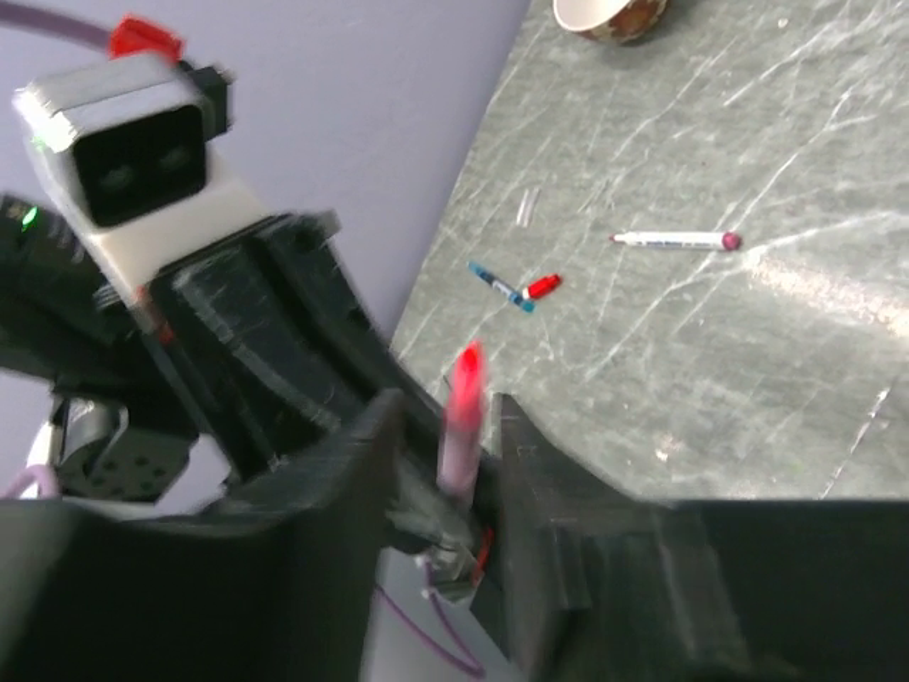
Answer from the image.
Question: Would a block dropped immediately to the image-right of the pink pen at (462, 429) crowd the space between the pink pen at (462, 429) and the white pen at (661, 240)?
Answer: yes

Question: Drag the white pen at (661, 240) horizontally toward the nearest side edge of the frame. Which of its sides is at the back, right or left?
Answer: left

